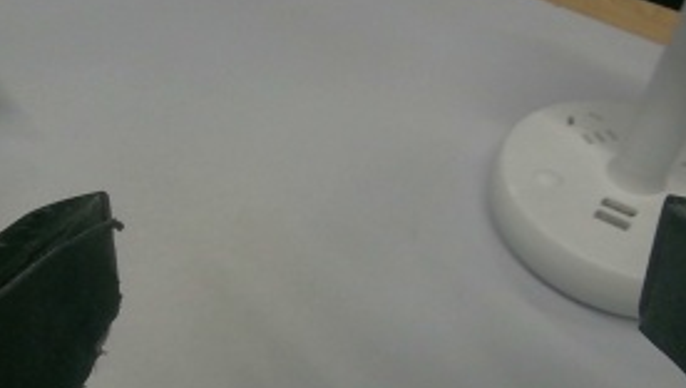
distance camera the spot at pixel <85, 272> 75 millimetres
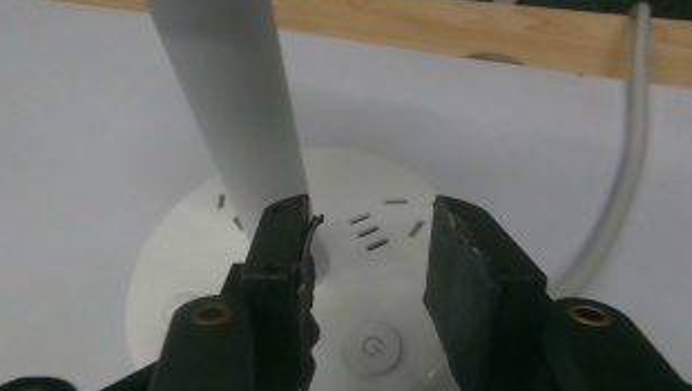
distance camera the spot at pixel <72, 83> 304 millimetres
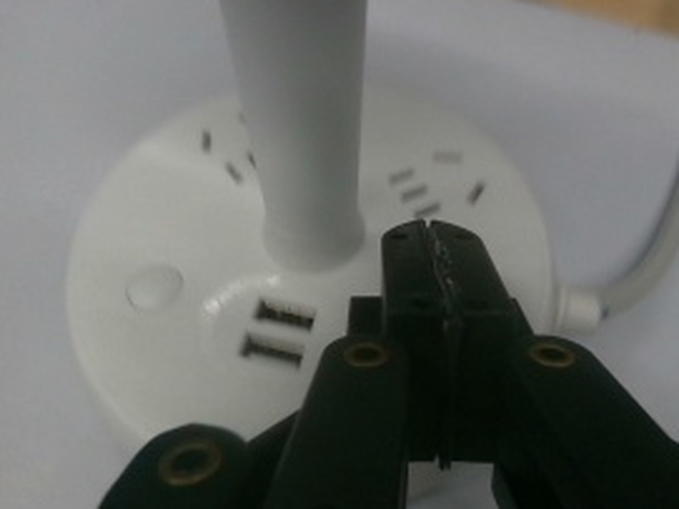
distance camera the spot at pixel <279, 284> 125 millimetres
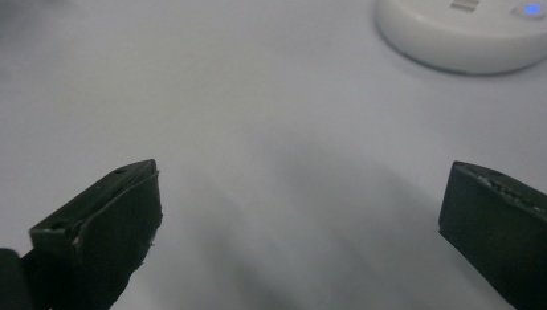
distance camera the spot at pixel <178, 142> 171 millimetres
